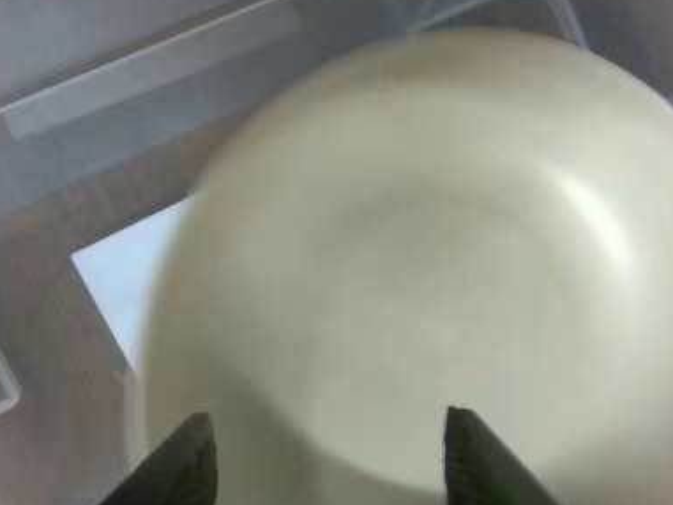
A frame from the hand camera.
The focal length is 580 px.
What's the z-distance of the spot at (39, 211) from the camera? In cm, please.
22.0 cm
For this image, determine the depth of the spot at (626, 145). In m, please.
0.192 m
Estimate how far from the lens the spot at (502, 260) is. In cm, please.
22.9 cm
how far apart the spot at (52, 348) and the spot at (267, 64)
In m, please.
0.144 m
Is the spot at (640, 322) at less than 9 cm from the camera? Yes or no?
No
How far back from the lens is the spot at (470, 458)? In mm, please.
78 mm
